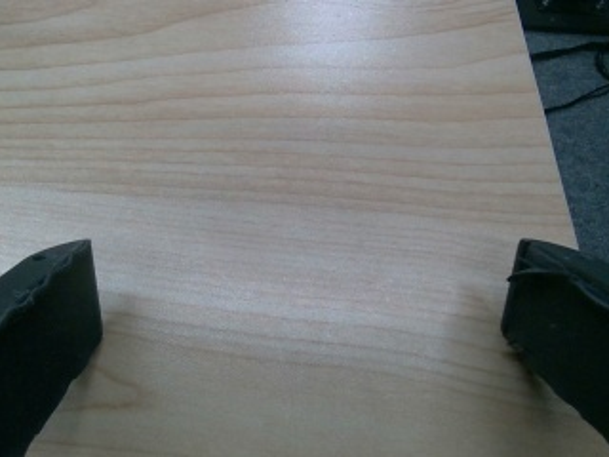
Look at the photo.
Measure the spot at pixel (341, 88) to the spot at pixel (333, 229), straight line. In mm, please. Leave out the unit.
51
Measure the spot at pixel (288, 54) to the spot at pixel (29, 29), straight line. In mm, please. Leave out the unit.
92
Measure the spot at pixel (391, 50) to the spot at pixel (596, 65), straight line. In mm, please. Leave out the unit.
1377
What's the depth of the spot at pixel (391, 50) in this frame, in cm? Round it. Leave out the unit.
14
